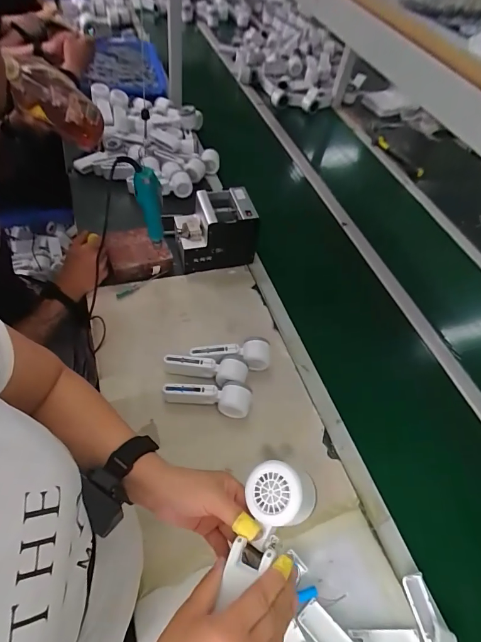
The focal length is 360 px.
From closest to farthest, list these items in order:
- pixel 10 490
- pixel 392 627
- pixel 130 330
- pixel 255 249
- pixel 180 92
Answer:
pixel 10 490 < pixel 392 627 < pixel 130 330 < pixel 255 249 < pixel 180 92

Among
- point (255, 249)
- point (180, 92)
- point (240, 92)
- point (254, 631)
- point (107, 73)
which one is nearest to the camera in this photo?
point (254, 631)

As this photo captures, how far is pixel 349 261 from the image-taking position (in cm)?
104.7

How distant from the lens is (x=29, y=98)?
24.36 inches

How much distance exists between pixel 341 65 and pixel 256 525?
165.0 centimetres

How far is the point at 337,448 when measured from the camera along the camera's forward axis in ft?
2.199

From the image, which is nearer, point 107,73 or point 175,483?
point 175,483

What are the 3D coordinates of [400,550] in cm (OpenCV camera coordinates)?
(26.0, 37.7, 55.8)

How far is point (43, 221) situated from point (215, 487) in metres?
1.303

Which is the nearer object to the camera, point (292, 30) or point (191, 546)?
point (191, 546)

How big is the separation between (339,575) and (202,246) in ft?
2.253

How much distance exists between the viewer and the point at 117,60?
1286mm

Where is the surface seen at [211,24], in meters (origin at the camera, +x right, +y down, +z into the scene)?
(-0.116, -1.150, 1.529)

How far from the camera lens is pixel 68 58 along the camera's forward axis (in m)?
1.181

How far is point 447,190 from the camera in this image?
3.791 feet

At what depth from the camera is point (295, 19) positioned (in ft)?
5.146

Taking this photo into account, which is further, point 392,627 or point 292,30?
point 292,30

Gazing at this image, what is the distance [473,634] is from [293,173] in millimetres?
1413

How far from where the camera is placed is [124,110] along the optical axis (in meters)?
1.100

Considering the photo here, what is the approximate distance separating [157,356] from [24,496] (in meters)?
0.520

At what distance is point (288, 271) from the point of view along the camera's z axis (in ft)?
3.804

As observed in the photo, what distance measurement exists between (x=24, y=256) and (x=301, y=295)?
915 mm

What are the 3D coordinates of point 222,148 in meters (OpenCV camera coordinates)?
(-0.083, -0.770, 1.717)
